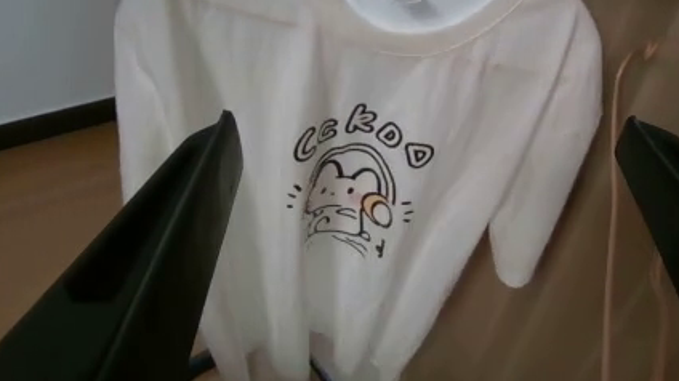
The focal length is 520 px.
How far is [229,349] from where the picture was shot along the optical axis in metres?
0.72

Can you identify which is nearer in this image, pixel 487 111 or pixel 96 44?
pixel 487 111

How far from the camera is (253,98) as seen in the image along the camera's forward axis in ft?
1.73

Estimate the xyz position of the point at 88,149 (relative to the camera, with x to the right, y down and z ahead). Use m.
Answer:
(-0.796, -0.133, 1.740)

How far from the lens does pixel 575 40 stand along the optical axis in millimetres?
465

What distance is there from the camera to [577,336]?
29.72 inches

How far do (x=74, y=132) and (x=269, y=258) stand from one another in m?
1.42

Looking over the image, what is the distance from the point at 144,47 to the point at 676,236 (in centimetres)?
45.7

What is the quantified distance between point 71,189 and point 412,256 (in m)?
1.27

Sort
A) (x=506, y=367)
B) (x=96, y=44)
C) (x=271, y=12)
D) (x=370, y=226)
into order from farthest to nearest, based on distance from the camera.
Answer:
(x=96, y=44)
(x=506, y=367)
(x=370, y=226)
(x=271, y=12)

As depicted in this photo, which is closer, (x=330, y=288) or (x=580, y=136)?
(x=580, y=136)

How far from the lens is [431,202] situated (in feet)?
1.96

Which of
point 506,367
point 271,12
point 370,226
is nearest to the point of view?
point 271,12

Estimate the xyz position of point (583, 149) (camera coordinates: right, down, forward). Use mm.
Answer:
(260, -43, 527)

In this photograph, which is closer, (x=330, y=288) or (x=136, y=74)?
(x=136, y=74)

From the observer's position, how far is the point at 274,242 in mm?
641

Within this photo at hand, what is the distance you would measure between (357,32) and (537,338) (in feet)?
1.81

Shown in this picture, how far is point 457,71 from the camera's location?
1.631ft

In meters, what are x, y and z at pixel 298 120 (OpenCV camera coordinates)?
(-0.040, -0.072, 0.542)

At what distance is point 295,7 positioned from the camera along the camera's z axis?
1.532 feet

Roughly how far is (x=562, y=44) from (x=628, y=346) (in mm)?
437

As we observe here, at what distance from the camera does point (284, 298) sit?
690 millimetres

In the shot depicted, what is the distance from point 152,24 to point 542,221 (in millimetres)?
450
